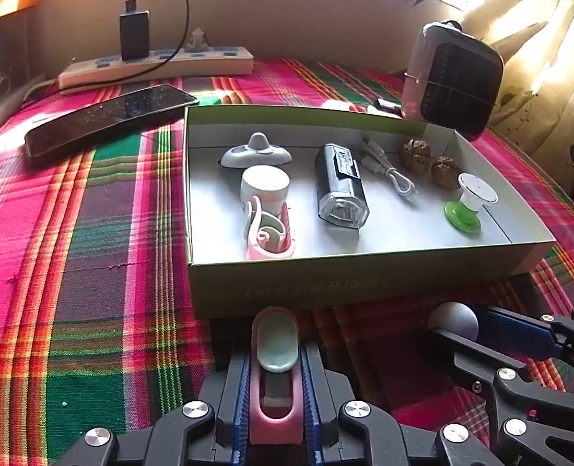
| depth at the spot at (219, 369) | 11.7 centimetres |
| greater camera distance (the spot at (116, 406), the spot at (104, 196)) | The spot at (104, 196) |
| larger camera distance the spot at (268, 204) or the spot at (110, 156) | The spot at (110, 156) |
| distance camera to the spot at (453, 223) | 21.0 centimetres |
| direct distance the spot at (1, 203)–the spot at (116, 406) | 17.5 centimetres |
